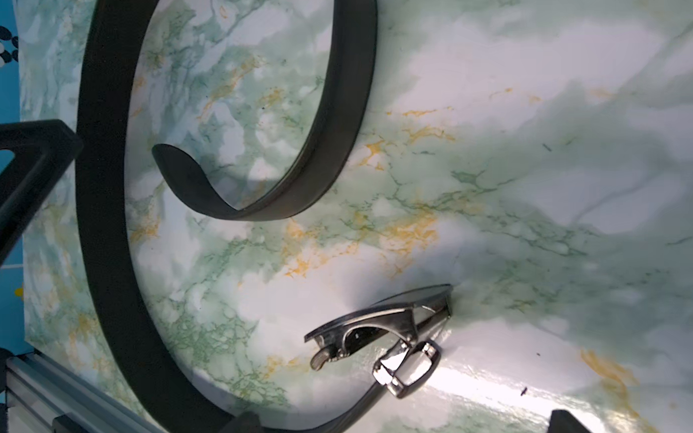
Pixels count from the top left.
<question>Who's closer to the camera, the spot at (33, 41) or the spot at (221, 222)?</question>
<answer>the spot at (221, 222)</answer>
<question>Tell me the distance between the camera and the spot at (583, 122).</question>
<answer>roughly 0.126m</answer>
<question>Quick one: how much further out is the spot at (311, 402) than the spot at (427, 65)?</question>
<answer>roughly 0.034m</answer>
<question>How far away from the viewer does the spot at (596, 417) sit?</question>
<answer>roughly 0.117m</answer>
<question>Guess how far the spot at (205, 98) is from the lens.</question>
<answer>roughly 0.272m</answer>
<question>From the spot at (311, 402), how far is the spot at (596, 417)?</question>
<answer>roughly 0.150m</answer>
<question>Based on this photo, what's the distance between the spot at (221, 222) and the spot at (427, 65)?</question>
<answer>roughly 0.173m</answer>
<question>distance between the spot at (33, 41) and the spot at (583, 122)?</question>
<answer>roughly 0.615m</answer>
